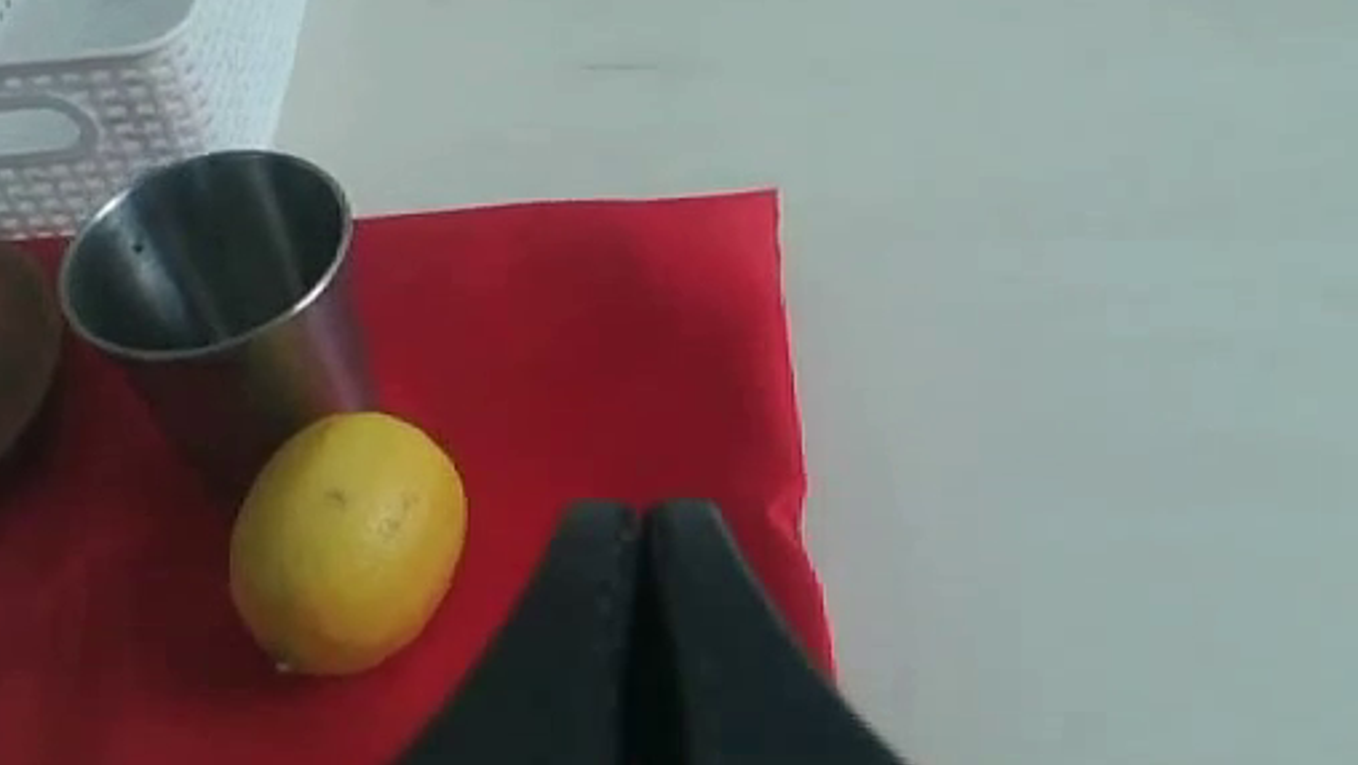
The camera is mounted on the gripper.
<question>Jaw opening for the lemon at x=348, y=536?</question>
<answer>around 56 mm</answer>
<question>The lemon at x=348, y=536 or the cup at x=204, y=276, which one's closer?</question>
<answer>the lemon</answer>
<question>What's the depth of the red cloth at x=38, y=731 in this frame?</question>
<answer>around 341 mm</answer>
